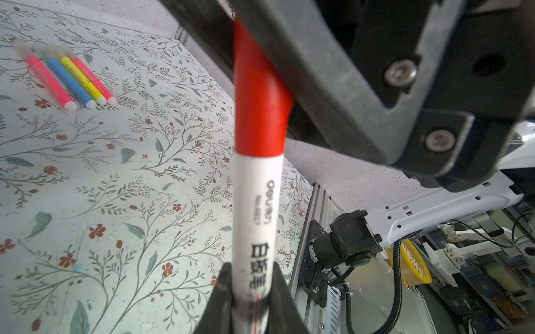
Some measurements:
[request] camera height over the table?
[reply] 28.1 centimeters
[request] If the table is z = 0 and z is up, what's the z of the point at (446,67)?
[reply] 30.3 centimeters
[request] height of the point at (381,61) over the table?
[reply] 29.1 centimeters
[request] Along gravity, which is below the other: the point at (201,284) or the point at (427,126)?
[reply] the point at (201,284)
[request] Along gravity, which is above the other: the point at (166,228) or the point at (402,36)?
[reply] the point at (402,36)
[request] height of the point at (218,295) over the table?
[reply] 21.0 centimeters
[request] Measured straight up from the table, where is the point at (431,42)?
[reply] 30.2 centimeters
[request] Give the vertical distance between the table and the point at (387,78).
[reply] 28.9 centimeters
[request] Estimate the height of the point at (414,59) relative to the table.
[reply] 29.6 centimeters
